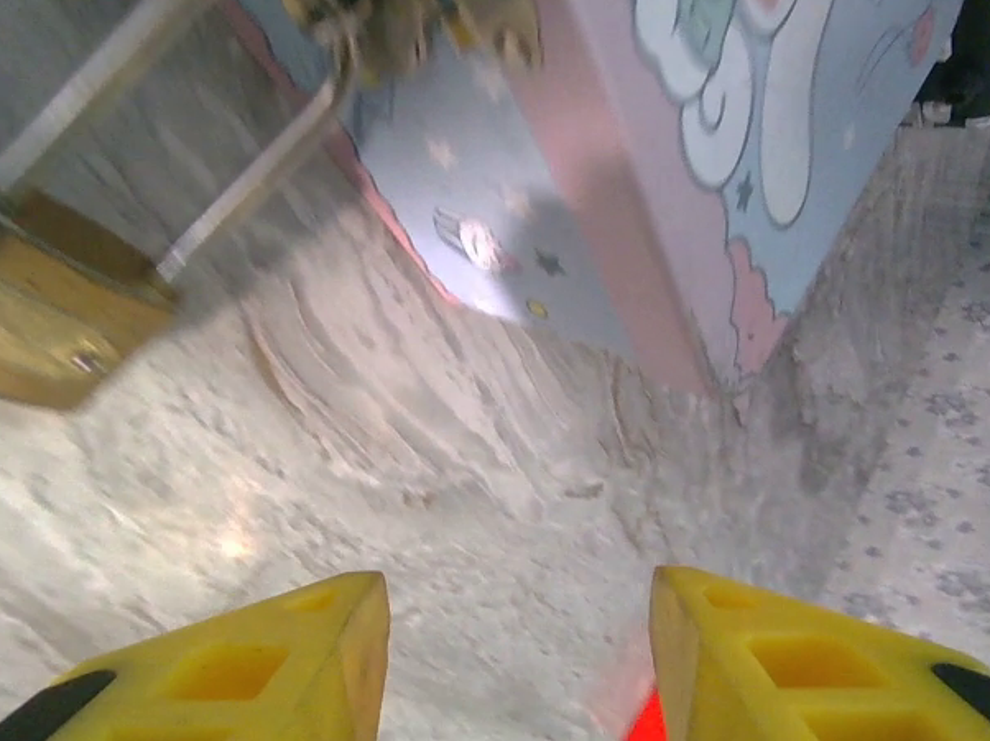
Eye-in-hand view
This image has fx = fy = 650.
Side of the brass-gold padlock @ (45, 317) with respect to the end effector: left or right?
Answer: left
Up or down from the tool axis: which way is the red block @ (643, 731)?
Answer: down
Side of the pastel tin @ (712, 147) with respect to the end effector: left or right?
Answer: right
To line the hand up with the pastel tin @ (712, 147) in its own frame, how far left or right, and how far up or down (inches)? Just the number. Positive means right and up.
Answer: [1.1, 2.4]
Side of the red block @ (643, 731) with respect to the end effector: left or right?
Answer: right
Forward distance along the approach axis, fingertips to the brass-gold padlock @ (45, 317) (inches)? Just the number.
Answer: 0.4
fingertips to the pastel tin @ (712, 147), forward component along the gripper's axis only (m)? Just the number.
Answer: 0.024
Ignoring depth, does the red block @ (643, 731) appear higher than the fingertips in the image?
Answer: no
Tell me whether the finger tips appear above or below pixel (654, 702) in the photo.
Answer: above
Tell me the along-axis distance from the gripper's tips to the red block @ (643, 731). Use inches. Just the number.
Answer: 5.8
